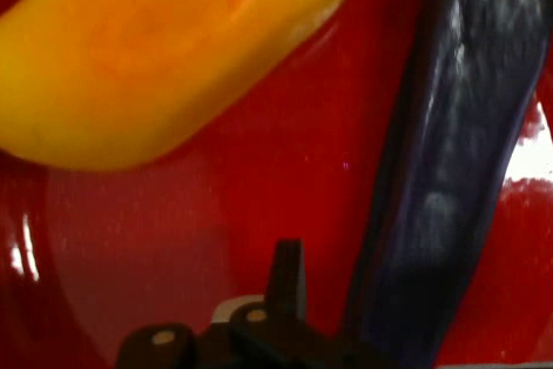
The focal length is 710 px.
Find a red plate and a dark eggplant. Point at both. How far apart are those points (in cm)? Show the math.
Red plate: pixel (262, 186), depth: about 23.8 cm
Dark eggplant: pixel (472, 126), depth: about 20.6 cm
Gap in the image plane: about 6.7 cm
Depth gap = 23.8 - 20.6 = 3.2 cm
Distance = sqrt(gap in the image plane^2 + depth gap^2) = sqrt(6.7^2 + 3.2^2) = 7.4 cm
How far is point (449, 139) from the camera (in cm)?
20.6
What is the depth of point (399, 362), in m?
0.213
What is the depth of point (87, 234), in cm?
23.2
